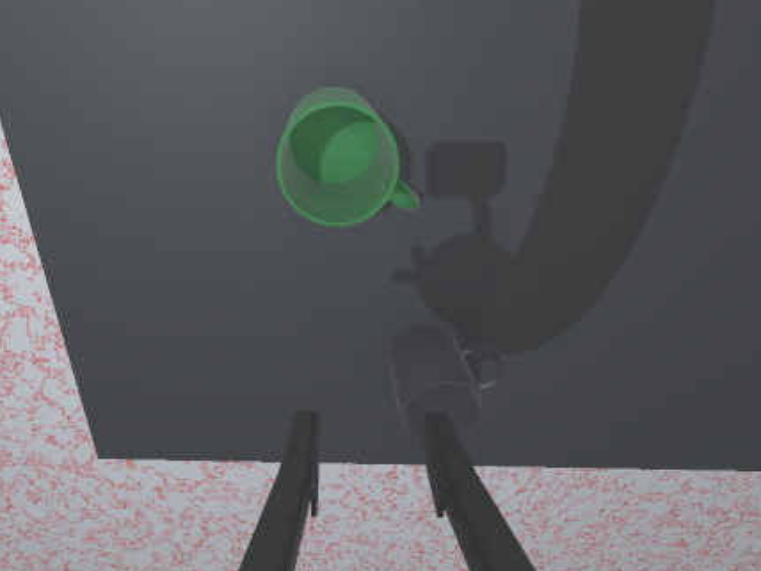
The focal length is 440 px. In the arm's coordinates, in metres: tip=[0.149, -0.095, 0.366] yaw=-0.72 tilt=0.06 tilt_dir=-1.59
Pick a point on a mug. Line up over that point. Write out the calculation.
Mug: pixel (340, 160)
Spot straight below the gripper: (334, 154)
Error right in the image ≈ 0.006 m
Error up in the image ≈ -0.007 m
Image right, in the arm's axes = (cos(yaw), sin(yaw)) = (cos(-0.72), sin(-0.72)) = (0.752, -0.659)
Image up, in the arm's axes = (-sin(yaw), cos(yaw)) = (0.659, 0.752)
Move = error right × image right + error up × image up = 0.006 × (0.752, -0.659) + (-0.007) × (0.659, 0.752) = (0.000, -0.009) m
New position = tip + move = (0.149, -0.095) + (0.000, -0.009) = (0.149, -0.104) m
Distance to move = √(0.000² + (-0.009)²) = 0.009 m
Lined up before moving (within 0.02 m)? 0.009 < 0.02, so yes
